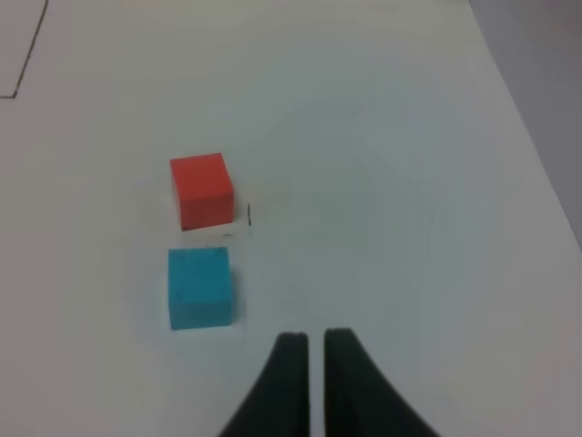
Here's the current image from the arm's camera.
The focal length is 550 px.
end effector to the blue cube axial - 22.5 centimeters
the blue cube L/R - left
